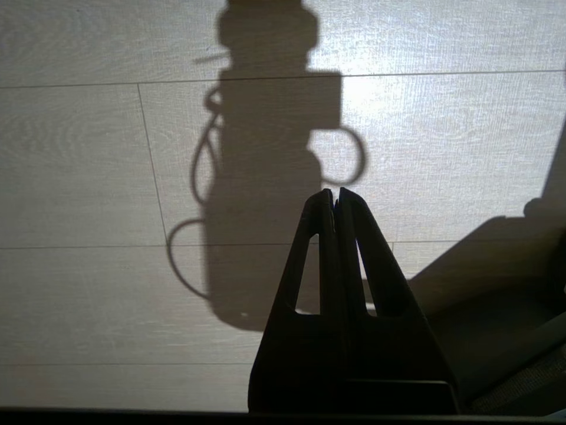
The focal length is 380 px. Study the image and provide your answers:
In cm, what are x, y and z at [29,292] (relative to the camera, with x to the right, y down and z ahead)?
(-34.8, 11.0, 54.1)

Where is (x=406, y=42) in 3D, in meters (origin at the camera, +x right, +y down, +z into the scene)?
(0.126, -0.173, 0.387)

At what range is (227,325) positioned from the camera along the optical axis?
1.754 ft

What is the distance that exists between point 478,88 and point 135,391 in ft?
2.065

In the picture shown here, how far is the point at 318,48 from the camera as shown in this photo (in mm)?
394

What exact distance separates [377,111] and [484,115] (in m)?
0.116

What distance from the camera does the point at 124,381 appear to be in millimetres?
593

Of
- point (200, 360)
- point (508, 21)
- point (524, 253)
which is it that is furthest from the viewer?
point (200, 360)

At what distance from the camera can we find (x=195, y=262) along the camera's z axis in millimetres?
500

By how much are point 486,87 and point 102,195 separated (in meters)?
0.453

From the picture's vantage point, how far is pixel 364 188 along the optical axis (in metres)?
0.448

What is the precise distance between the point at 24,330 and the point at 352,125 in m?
0.544

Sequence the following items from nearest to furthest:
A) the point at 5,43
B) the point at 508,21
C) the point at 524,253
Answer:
the point at 508,21, the point at 5,43, the point at 524,253

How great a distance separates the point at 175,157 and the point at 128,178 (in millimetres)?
64

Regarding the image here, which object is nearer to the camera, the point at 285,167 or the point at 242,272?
the point at 285,167

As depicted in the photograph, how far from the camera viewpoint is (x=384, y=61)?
1.295 ft

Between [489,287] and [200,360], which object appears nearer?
[489,287]

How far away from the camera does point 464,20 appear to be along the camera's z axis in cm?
37.4

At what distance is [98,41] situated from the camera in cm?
40.7

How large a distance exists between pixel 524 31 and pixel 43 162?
543 mm

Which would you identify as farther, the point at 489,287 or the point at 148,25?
the point at 489,287

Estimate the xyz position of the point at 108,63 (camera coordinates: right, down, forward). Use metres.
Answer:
(-0.184, -0.157, 0.415)

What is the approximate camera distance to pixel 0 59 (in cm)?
42.2
